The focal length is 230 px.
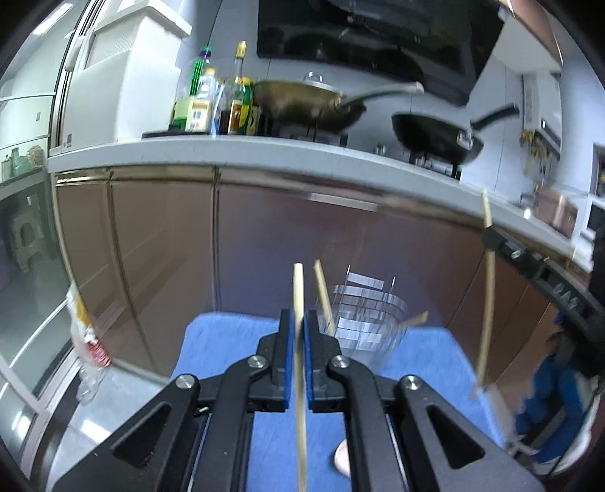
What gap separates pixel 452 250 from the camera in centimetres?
39.3

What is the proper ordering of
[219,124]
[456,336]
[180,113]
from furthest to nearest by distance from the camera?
[219,124] > [456,336] > [180,113]

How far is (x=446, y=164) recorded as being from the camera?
55.6cm

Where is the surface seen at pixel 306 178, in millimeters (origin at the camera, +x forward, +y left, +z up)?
(345, -10, 117)

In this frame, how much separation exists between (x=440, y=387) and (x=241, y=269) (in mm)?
446

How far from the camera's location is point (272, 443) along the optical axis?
23.3 centimetres

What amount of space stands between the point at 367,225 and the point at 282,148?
0.185 m

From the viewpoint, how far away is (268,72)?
690mm

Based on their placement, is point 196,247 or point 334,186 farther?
point 196,247

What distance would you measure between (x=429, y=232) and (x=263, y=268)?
0.314 meters

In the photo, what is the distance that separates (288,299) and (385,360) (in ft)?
0.708

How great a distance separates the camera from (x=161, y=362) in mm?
576

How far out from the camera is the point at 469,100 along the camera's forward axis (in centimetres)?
66.8

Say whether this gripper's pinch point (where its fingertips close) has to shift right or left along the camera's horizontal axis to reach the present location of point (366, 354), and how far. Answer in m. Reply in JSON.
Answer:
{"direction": "right", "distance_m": 0.100}

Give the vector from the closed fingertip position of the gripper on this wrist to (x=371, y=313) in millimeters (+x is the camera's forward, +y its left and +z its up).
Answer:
(231, -118, -61)

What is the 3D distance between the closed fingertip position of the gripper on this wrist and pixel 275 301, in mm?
327

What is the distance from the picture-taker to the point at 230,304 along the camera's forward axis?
0.457m

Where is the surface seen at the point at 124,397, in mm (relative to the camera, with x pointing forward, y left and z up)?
(543, 644, -525)

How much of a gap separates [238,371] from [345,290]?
304mm

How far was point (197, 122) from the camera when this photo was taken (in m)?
0.472

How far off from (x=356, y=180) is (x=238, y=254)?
0.778 ft

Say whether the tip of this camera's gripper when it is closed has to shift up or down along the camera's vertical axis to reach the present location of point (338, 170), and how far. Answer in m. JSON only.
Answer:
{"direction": "up", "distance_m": 0.163}

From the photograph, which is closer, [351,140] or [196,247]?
[196,247]

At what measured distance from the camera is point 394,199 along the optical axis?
354 millimetres

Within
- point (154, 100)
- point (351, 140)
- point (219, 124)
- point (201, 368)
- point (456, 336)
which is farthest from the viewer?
point (351, 140)

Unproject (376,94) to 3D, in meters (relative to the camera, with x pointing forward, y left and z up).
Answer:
(0.357, -0.151, 0.313)

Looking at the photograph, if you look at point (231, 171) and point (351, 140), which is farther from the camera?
point (351, 140)
